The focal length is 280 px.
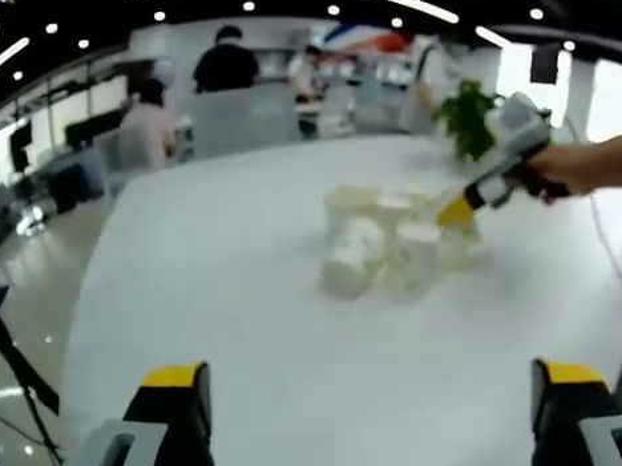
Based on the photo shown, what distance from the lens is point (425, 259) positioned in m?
0.29

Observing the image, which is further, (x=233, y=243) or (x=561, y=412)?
(x=233, y=243)

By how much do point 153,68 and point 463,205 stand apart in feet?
9.81

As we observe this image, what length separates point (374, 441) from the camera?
176 mm

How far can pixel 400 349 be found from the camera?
257mm

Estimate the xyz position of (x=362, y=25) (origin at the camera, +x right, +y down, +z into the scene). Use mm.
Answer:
(761, -3972, 4300)

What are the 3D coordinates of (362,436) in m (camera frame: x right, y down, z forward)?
(0.033, 0.163, 0.182)

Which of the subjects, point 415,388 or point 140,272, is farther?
point 140,272

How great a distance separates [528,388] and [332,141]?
1.12 m

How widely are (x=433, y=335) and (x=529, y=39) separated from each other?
581.4cm

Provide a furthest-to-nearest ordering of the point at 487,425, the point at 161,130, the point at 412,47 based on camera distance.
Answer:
the point at 412,47, the point at 161,130, the point at 487,425

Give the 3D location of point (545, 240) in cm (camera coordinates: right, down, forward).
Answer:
(45.4, 1.1, 41.6)

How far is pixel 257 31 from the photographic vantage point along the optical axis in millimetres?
3920

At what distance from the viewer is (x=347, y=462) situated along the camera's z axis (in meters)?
0.16

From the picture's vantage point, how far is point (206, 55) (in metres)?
1.86

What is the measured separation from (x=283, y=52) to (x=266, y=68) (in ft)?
1.38

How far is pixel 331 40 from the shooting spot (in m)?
4.34

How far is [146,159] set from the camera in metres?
1.60

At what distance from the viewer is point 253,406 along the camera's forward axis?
0.697 feet

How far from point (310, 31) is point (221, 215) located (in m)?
5.09

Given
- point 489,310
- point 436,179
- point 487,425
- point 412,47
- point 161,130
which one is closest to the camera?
point 487,425

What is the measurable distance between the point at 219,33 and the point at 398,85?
3768 millimetres

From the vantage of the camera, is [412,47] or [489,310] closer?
[489,310]
